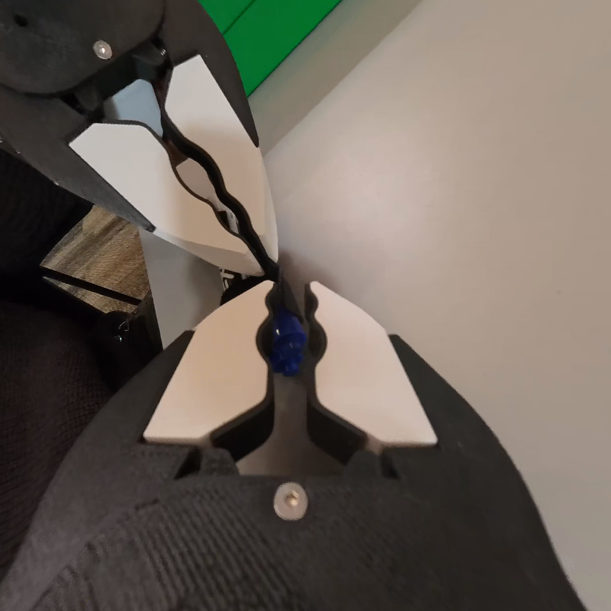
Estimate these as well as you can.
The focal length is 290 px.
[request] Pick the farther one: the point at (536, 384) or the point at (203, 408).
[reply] The point at (536, 384)
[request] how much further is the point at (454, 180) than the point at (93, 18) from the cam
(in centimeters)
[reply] 6.8cm
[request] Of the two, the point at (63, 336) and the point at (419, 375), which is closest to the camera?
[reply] The point at (419, 375)
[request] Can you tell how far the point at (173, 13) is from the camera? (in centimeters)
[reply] 11.0cm
